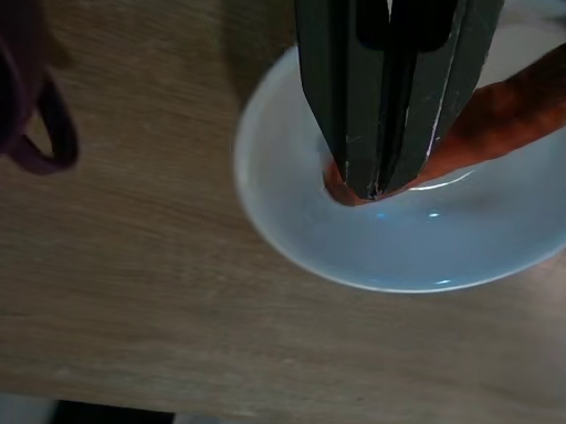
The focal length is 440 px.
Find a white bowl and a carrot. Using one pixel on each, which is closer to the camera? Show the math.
White bowl: at (473, 230), depth ≈ 22.5 cm
Carrot: at (507, 114), depth ≈ 14.2 cm
Depths: 14.2 < 22.5
Answer: carrot
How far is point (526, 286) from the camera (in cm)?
32.1
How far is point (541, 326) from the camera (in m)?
0.370
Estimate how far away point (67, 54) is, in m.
0.185
